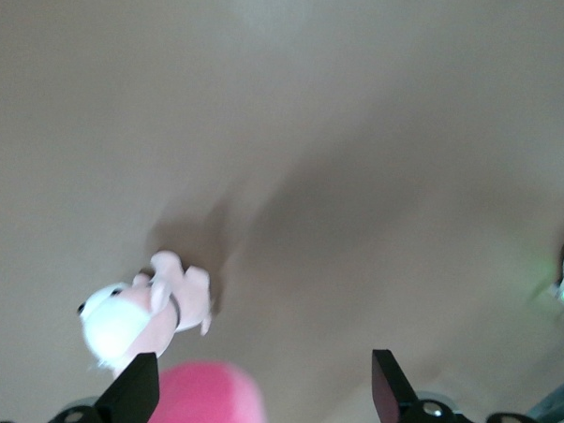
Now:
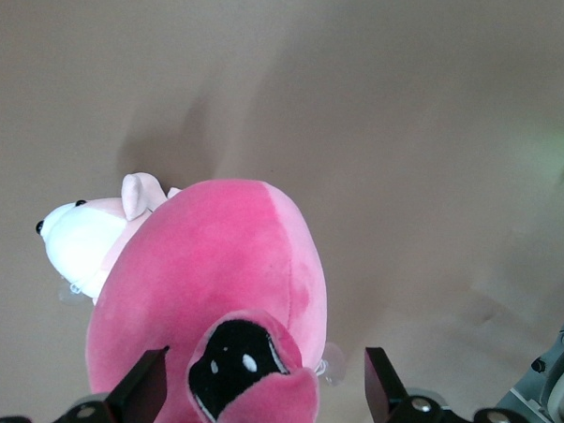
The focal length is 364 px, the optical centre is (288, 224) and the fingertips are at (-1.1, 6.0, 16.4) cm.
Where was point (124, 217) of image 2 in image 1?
[149, 313]
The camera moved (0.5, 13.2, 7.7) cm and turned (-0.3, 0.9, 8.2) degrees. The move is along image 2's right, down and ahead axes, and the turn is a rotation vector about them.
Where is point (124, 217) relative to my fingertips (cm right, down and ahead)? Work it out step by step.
Same point in image 1: (149, 313)
Lens distortion: small
Without the rotation = (149, 313) rotated by (0.3, -0.9, -8.2) degrees = (157, 331)
Shift in y = 331 − 217 = 114 px
Pixels from centre = 331 − 224 = 107 px
Depth = (focal length × move down − pixels from centre × move ahead) ÷ shift = (364 × 13.2 − 107 × 7.7) ÷ 114 = (4804.8 − 823.9) ÷ 114 = 3980.9 ÷ 114 = 34.9 cm
Right of the camera ≈ -15.9 cm
Down from the camera ≈ -0.6 cm
Offset = (right, down, depth) − fingertips = (-15.9, -0.6, 34.9) − (-1.1, 6.0, 16.4) = (-14.8, -6.6, 18.5) cm
Would the fingertips close on that exact spot? no
